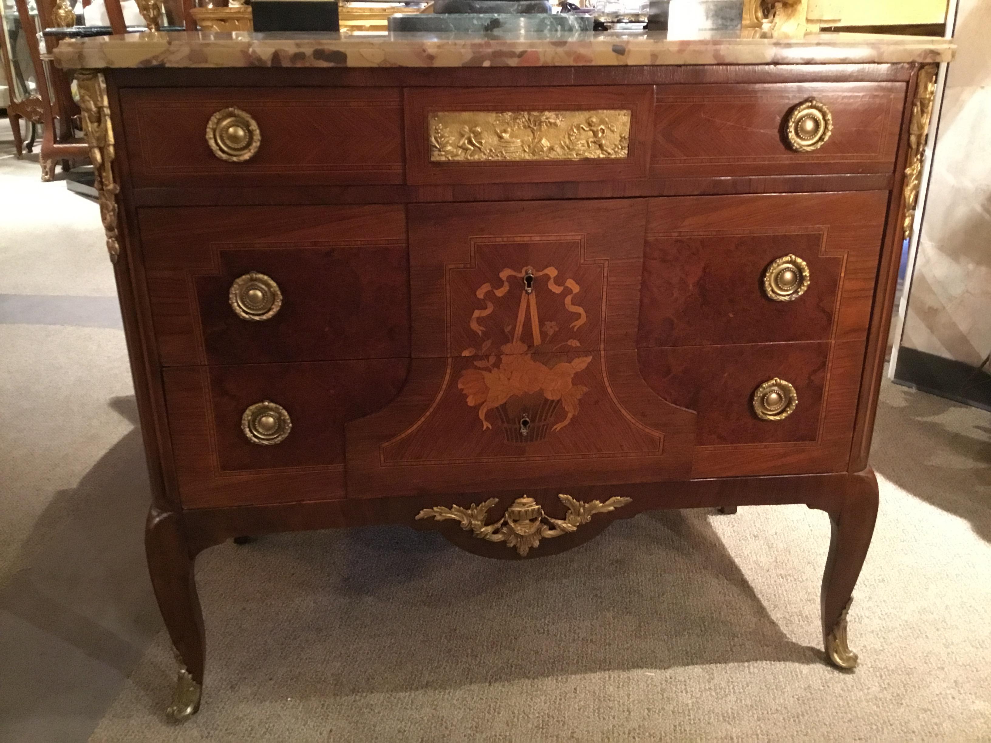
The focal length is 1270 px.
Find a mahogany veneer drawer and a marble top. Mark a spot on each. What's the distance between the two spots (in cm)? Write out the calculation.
Mahogany veneer drawer: at (277, 137), depth ≈ 150.8 cm
Marble top: at (492, 49), depth ≈ 148.0 cm
Gap in the image plane ≈ 27.4 cm
Depth gap = 150.8 − 148.0 = 2.8 cm
Total distance = √(gap in the image plane² + depth gap²) = √(27.4² + 2.8²) = 27.5 cm
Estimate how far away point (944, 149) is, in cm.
266.9
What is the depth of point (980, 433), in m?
2.624
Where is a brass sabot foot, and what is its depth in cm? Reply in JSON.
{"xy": [840, 643], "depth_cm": 188.2}
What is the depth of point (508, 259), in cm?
159.3
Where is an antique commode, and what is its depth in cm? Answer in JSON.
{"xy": [502, 282], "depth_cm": 160.4}
